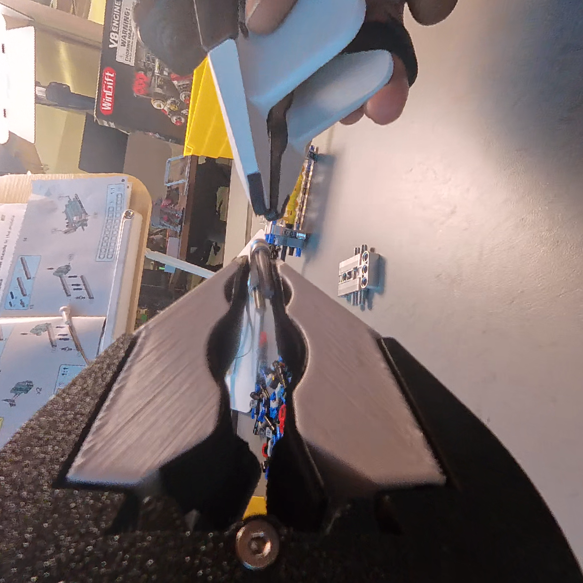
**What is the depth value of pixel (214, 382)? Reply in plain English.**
That's 8.1 centimetres.

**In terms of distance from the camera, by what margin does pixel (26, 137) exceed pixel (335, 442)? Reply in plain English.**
Just about 57.9 centimetres.

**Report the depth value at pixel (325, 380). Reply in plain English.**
8.4 centimetres, roughly.

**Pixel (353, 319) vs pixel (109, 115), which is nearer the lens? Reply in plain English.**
It's pixel (353, 319).

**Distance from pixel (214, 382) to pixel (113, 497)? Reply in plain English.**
I get 2.9 centimetres.

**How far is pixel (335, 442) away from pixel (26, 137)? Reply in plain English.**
They're about 81.2 centimetres apart.

